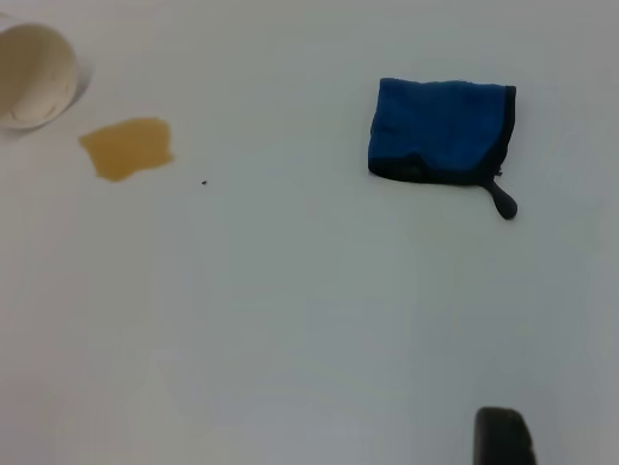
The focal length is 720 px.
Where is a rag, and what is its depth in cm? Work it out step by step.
Position in the image: (440, 130)
Edges: (369, 145), (507, 151)
Span in pixels = sqrt((507 - 369)**2 + (151 - 145)**2) = 138 px
Actual span ~ 11.3 cm
Depth = focal length * actual span / span in pixels = 720 * 11.3 / 138 = 59.0 cm
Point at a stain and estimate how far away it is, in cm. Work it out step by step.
Position in the image: (127, 148)
Edges: (90, 161), (170, 132)
Span in pixels = sqrt((170 - 90)**2 + (161 - 132)**2) = 85 px
Actual span ~ 6.9 cm
Depth = focal length * actual span / span in pixels = 720 * 6.9 / 85 = 58.4 cm
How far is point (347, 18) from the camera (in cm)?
69.8
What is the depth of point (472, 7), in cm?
70.5
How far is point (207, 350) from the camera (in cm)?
51.6
